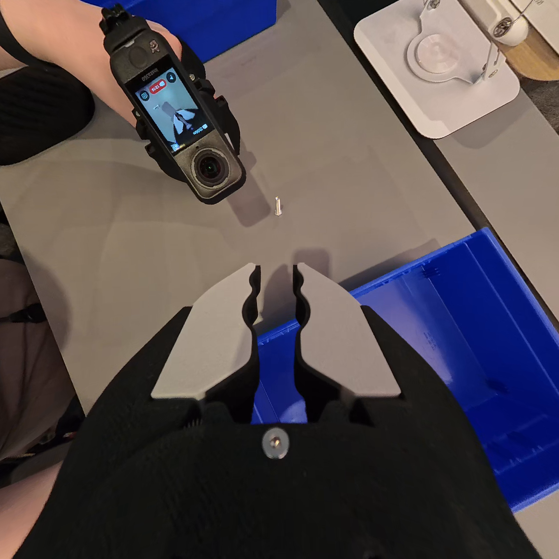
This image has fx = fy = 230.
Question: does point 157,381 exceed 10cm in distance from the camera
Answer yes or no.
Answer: no

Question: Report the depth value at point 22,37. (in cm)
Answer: 18.1cm

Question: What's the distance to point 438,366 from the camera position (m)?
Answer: 0.300m

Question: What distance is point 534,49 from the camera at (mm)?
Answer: 202mm

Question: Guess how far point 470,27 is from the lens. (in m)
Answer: 0.352m

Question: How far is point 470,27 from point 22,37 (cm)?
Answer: 54.7cm

